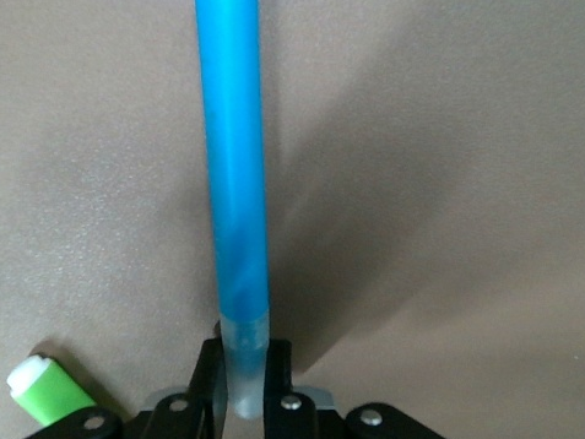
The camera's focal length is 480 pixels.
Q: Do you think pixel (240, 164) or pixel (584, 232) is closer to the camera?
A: Pixel (240, 164).
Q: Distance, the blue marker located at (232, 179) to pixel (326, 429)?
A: Approximately 2.6 inches.
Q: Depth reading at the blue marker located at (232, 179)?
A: Approximately 4.7 inches.
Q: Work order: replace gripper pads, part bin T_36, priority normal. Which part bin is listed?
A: Part bin T_36
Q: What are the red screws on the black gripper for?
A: The screws on the black gripper are silver, not red, and they appear to fasten its parts together.
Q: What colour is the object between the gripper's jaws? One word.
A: Blue
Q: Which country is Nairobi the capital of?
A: Nairobi is the capital of Kenya.
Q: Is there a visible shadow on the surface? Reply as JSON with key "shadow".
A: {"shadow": true}
